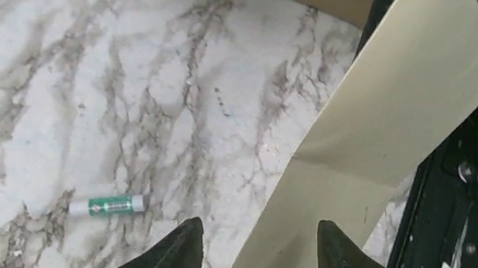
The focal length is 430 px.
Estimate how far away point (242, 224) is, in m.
0.510
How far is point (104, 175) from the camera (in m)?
0.509
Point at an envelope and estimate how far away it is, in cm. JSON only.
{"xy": [427, 66], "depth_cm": 14.8}
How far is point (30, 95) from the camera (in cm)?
52.5
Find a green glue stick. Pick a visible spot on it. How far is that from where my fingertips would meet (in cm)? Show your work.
Where the fingertips would meet: pixel (259, 230), depth ≈ 14.9 cm
Green glue stick: pixel (130, 204), depth ≈ 48.8 cm
Ahead = object depth − fingertip depth = 48.8 − 14.9 = 33.9 cm
Right of the fingertips ≈ -16.3 cm
Down from the fingertips ≈ 1.3 cm
Total distance = √(ahead² + right² + down²) = √(33.9² + (-16.3)² + 1.3²) = 37.6 cm
